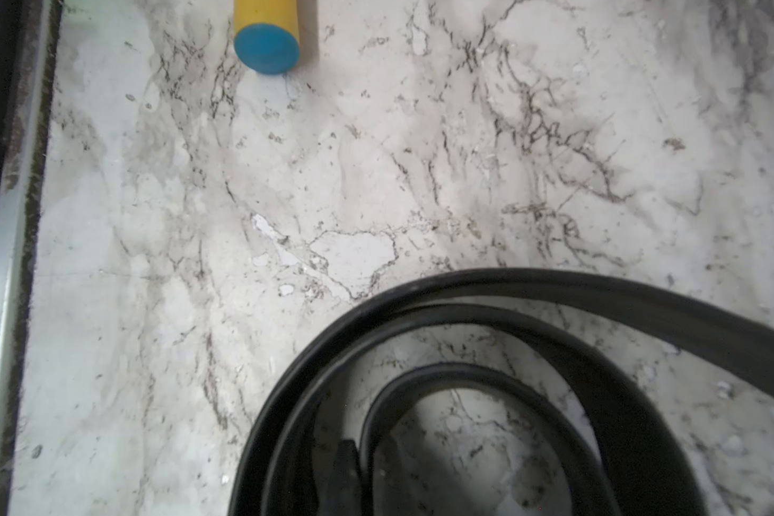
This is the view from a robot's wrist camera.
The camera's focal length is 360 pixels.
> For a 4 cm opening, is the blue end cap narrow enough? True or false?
true
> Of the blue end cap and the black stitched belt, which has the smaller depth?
black stitched belt
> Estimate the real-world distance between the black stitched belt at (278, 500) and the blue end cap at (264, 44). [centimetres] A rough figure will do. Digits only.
15
